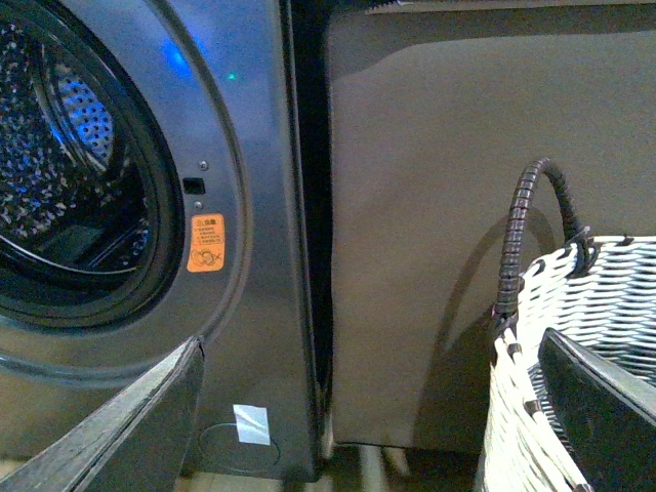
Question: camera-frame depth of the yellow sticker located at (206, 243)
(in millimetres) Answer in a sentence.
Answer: The yellow sticker located at (206, 243) appears at a camera distance of 384 millimetres.

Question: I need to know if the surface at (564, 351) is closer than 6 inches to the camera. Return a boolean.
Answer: True

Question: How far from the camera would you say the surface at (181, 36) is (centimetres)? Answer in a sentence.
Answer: Measured from the camera, the surface at (181, 36) is 29.2 centimetres away.

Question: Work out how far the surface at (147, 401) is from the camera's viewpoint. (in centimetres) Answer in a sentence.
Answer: The distance between the lens and the surface at (147, 401) is 7.3 centimetres.

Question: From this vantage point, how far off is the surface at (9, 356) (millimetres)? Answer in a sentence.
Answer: The depth of the surface at (9, 356) is 521 millimetres.

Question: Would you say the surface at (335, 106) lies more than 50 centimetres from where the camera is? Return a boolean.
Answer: False

